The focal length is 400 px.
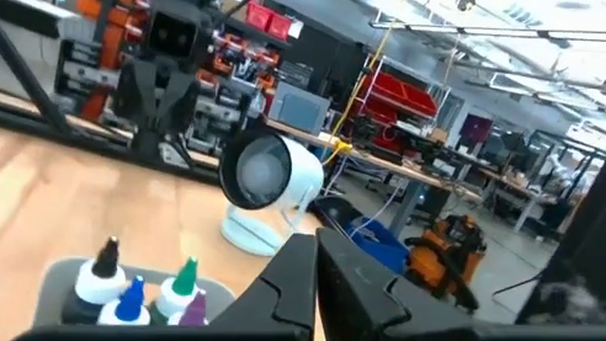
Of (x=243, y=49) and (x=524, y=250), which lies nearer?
(x=243, y=49)

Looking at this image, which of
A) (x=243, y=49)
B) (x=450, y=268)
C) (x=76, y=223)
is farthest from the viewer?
(x=450, y=268)

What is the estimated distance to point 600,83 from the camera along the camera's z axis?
511.1cm

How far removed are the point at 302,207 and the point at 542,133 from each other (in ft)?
18.928

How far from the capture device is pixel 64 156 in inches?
23.64

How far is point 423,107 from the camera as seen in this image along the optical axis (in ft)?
15.164

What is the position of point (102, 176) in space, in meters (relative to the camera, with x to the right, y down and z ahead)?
(-0.307, 0.009, 0.592)

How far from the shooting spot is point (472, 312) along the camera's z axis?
2.881 m

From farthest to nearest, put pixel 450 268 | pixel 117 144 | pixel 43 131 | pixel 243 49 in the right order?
pixel 450 268 > pixel 243 49 > pixel 117 144 > pixel 43 131

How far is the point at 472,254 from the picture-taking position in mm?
2818

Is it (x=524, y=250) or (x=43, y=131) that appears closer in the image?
(x=43, y=131)

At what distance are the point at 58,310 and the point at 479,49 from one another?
5836 millimetres

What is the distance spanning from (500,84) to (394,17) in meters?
1.676

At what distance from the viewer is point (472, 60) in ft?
17.570

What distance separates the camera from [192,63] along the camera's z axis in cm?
40.2

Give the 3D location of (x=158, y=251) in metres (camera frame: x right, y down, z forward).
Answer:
(-0.176, 0.099, 0.473)

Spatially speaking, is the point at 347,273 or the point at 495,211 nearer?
the point at 347,273

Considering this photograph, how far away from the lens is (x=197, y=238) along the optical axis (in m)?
0.542

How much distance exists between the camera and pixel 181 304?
0.817 feet

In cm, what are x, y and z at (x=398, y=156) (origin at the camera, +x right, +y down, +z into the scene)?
(68.4, -9.7, 295.0)

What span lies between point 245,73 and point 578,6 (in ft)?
13.766

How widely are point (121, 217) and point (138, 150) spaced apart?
0.214 metres

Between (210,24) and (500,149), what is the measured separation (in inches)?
219.26
